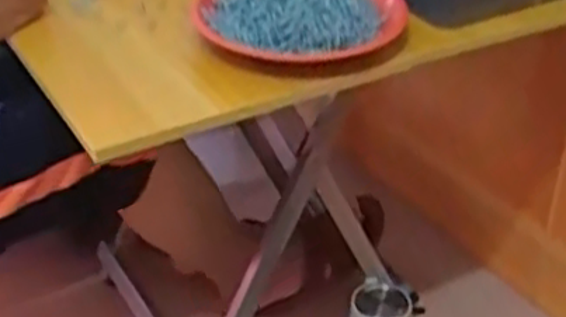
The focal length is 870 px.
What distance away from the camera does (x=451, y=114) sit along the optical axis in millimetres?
1326

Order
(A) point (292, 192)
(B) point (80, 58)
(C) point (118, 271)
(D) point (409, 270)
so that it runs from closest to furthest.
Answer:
1. (B) point (80, 58)
2. (A) point (292, 192)
3. (C) point (118, 271)
4. (D) point (409, 270)

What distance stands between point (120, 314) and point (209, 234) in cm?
24.8

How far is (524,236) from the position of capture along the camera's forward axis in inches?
51.81

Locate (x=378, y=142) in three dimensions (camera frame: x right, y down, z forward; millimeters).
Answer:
(151, -26, 1372)

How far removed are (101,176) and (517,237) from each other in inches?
27.19

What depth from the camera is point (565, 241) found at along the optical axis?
1262 millimetres

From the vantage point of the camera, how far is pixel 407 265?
1585 mm

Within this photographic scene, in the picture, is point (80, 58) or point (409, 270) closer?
point (80, 58)

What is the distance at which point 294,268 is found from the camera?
124.1 cm

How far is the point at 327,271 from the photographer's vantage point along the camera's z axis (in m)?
1.259

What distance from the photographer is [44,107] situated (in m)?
0.842

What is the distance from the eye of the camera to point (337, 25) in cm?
80.1

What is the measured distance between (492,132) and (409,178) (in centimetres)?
16.2

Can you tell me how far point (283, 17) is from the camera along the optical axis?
0.796m

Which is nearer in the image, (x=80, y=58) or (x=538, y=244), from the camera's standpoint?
(x=80, y=58)

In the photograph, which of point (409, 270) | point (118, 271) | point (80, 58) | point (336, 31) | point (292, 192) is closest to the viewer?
point (336, 31)

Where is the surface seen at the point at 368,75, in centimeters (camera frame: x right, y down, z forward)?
(8.0, -7.8, 81.1)

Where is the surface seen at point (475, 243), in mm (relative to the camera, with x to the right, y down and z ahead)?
(342, 151, 1536)

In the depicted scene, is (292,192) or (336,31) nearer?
(336,31)

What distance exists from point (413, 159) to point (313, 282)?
283mm

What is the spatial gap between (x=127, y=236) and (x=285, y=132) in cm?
28.7

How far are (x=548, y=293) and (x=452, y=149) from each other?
0.881ft
